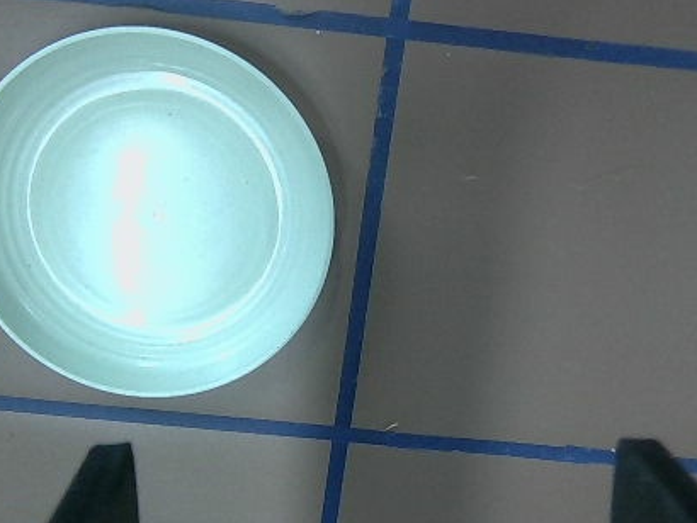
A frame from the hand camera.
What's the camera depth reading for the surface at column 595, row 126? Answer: 0.433 metres
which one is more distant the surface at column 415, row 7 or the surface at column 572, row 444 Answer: the surface at column 572, row 444
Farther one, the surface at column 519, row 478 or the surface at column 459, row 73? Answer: the surface at column 519, row 478
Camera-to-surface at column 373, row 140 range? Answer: 0.429 metres
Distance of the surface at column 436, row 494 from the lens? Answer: 0.498 metres
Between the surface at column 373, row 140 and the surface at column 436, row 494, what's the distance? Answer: 0.226 metres
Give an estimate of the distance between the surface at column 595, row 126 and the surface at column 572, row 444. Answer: 0.194 metres
